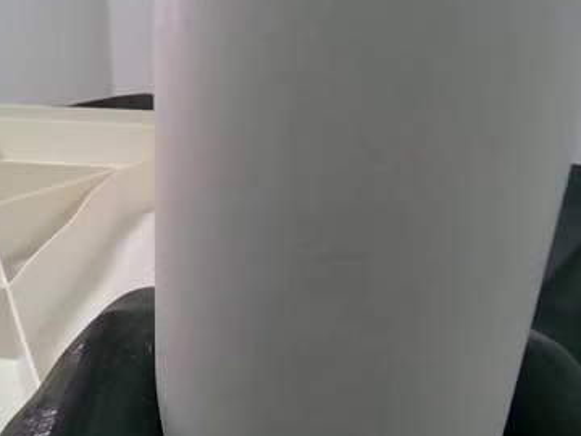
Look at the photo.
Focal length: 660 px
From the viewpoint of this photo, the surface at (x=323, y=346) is 5.3 cm away.
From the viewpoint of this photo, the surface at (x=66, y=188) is 35.9 cm away.
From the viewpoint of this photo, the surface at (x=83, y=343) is 6.8 cm away.
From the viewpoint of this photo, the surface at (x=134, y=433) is 5.8 cm away.
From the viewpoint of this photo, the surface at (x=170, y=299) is 5.9 cm away.
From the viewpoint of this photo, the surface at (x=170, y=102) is 5.7 cm away.
